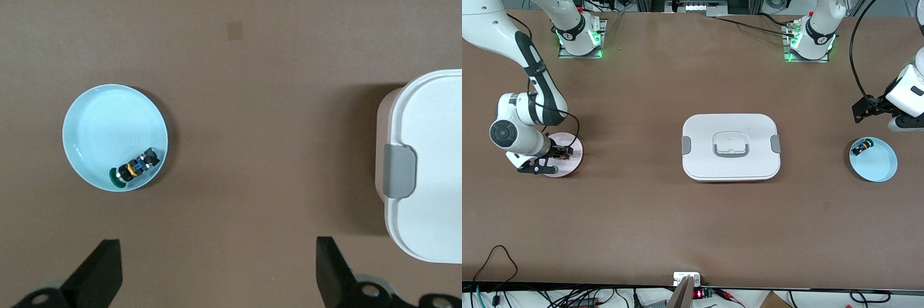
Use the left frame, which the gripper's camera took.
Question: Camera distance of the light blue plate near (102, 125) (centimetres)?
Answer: 57 centimetres

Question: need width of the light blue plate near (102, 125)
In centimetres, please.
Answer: 19 centimetres

